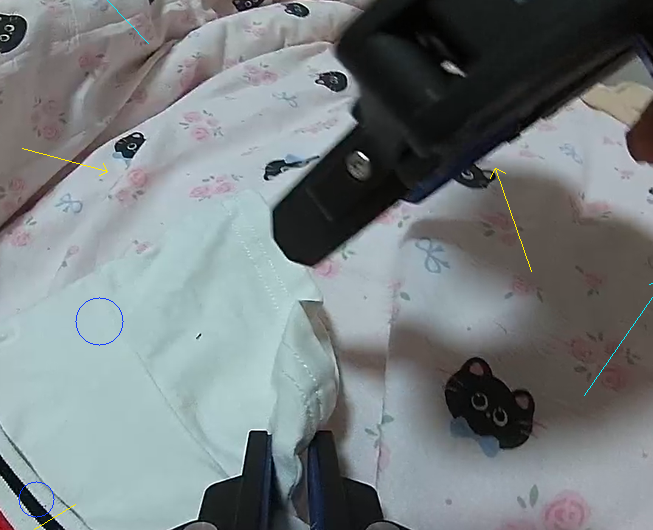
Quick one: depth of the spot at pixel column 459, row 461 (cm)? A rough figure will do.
12 cm.
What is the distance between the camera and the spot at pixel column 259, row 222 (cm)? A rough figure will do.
18 cm.
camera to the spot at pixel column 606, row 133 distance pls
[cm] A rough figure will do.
26 cm.
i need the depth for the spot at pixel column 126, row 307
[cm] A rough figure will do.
16 cm.
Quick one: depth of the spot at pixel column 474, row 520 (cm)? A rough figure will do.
11 cm.
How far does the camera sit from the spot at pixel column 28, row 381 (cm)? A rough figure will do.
14 cm.
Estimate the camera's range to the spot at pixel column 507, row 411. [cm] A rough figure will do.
13 cm.
